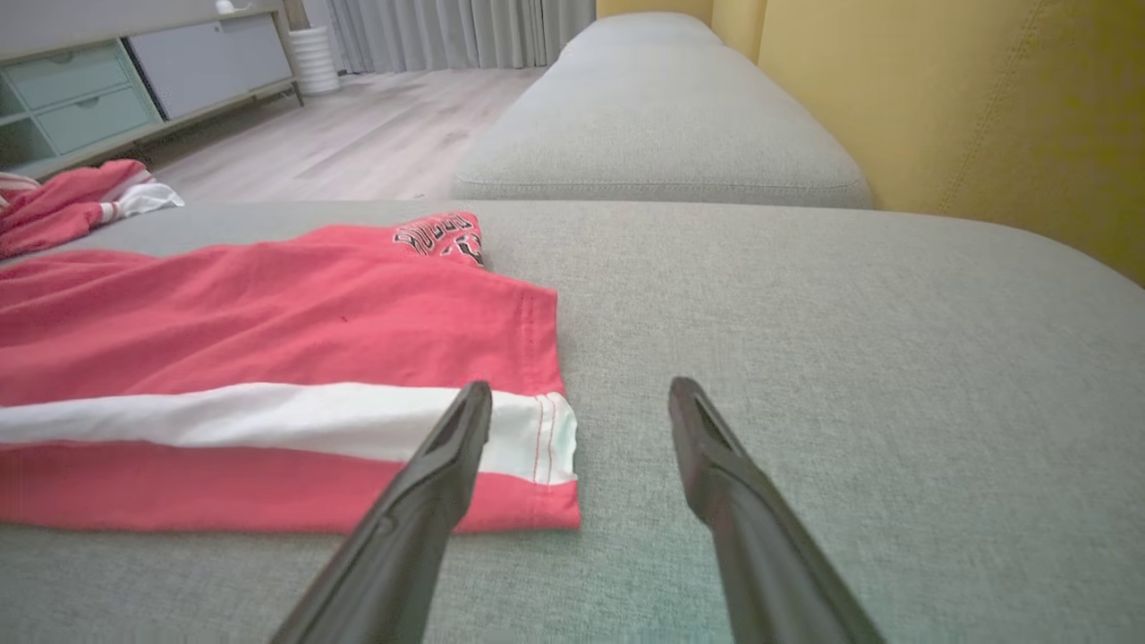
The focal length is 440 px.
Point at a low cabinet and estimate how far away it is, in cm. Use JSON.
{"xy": [206, 58], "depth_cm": 192.8}
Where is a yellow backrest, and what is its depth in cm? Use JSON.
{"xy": [940, 106], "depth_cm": 46.1}
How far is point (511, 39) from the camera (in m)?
3.15
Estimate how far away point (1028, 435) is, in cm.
18.2
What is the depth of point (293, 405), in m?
0.17
